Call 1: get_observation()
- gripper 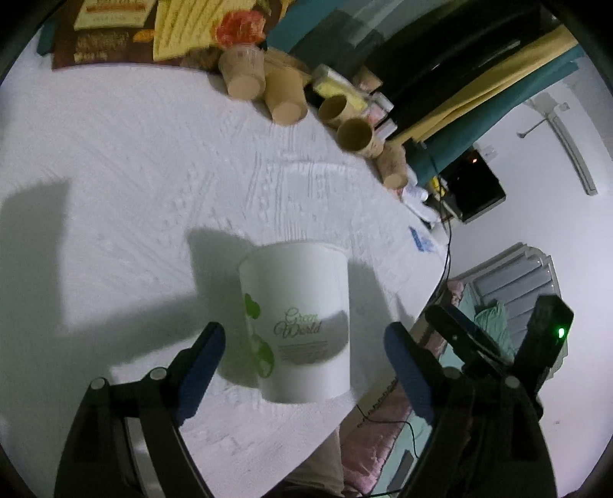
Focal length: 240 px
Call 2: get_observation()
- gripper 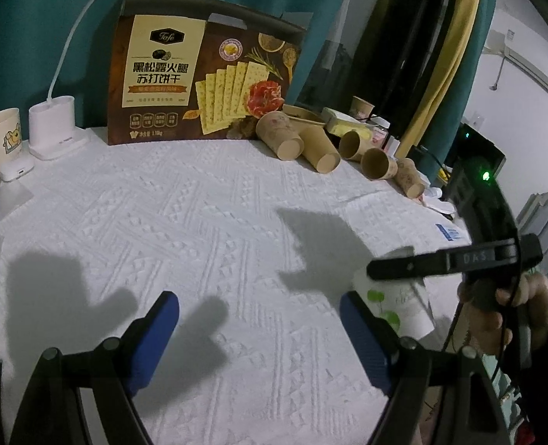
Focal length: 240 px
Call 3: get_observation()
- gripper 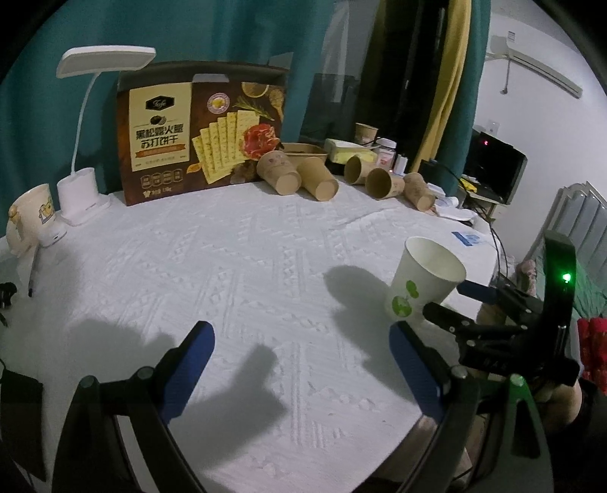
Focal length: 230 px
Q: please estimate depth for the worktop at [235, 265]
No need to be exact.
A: Depth: 28cm.
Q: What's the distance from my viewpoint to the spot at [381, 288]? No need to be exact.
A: The depth is 29cm.
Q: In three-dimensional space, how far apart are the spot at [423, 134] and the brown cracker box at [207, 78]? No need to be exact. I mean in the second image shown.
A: Approximately 115cm.
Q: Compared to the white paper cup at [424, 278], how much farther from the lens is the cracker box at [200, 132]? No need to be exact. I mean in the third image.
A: It's 17cm deeper.
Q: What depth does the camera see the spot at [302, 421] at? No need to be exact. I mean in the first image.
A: 14cm from the camera.
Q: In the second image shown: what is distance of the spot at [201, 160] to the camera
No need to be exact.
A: Somewhere near 35cm.
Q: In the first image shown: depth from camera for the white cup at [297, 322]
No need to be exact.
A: I'd say 11cm.
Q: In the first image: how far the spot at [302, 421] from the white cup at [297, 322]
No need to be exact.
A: Looks like 10cm.
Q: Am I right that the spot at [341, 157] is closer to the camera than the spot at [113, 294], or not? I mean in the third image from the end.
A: no
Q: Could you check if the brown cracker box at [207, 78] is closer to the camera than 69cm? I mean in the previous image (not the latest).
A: yes
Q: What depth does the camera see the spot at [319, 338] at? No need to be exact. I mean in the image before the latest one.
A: Roughly 19cm.
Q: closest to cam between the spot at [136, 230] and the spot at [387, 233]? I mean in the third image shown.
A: That would be the spot at [136, 230].
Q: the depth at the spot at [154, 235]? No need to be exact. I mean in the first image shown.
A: 14cm, roughly.
